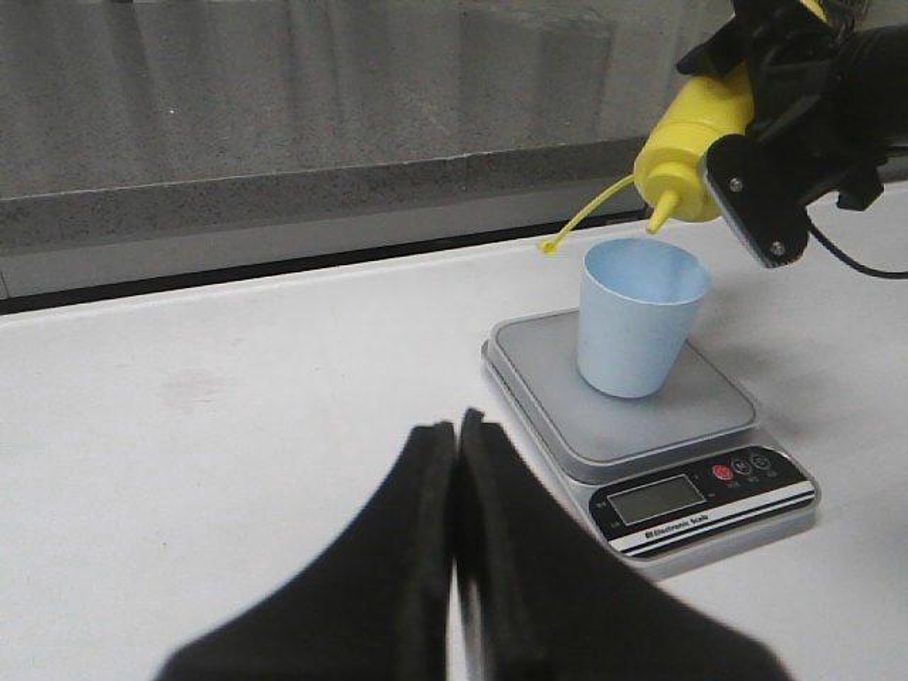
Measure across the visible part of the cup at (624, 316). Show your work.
Physical span ≈ 6.5 cm
Opposite edges: (579, 311), (691, 324)
Span in pixels = √((691 − 579)² + (324 − 311)²) = 113 px
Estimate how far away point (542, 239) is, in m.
0.692
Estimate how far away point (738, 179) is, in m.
0.343
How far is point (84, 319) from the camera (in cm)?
54.1
